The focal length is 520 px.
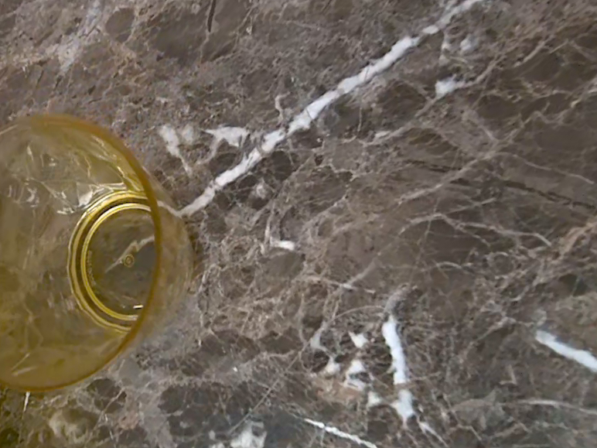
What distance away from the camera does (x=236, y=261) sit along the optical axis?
242 mm

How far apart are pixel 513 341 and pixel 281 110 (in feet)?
0.432

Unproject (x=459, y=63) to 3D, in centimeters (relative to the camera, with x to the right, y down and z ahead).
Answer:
(6.6, -6.6, 24.8)

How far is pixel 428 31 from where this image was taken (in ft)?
0.819

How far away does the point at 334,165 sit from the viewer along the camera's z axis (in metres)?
0.245

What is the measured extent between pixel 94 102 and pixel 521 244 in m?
0.203

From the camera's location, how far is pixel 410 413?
0.769ft

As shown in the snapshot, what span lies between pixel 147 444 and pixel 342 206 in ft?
0.444

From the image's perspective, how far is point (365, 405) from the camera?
0.771 feet

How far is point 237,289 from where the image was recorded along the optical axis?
0.241 metres

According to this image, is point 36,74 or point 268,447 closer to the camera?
point 268,447

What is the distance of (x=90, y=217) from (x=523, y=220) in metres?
0.190

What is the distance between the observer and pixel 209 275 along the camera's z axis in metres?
0.242

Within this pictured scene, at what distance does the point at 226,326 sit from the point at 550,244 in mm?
136

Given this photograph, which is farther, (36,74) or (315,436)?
(36,74)

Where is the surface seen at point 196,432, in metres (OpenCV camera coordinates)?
(-0.047, 0.088, 0.235)

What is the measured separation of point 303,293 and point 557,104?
5.02 inches

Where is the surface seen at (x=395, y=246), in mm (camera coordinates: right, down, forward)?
(38, 9, 241)

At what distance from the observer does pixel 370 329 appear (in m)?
0.238

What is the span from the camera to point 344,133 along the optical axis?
246mm
